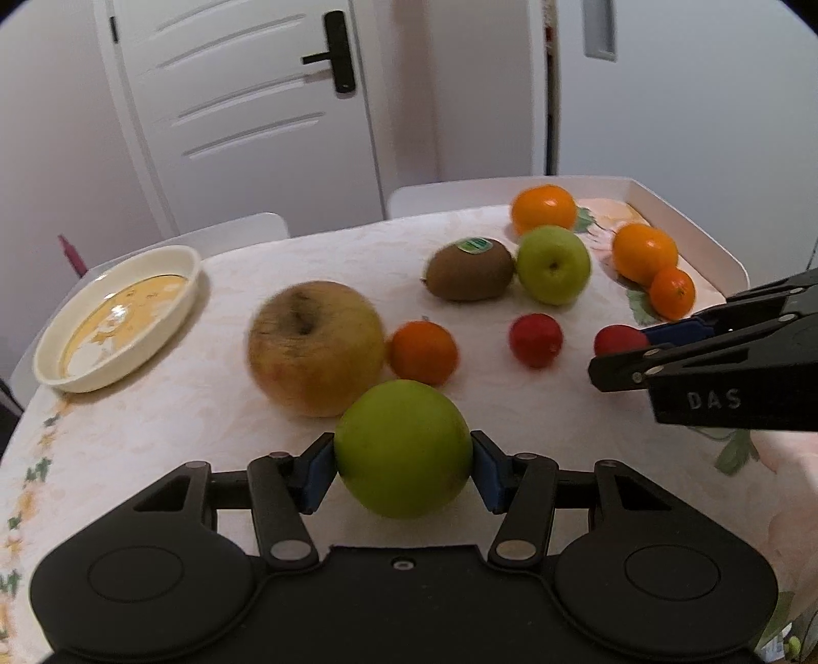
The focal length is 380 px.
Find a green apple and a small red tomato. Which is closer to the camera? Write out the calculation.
Green apple: pixel (402, 441), depth ≈ 11.9 cm
Small red tomato: pixel (535, 335), depth ≈ 20.4 cm
Depths: 11.9 < 20.4
Answer: green apple
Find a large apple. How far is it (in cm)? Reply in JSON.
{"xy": [316, 344], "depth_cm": 17.1}
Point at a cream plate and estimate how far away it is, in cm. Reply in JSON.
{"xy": [120, 319], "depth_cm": 30.7}
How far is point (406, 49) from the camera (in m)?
0.864
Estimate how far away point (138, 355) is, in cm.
23.9
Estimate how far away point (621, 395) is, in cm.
19.3
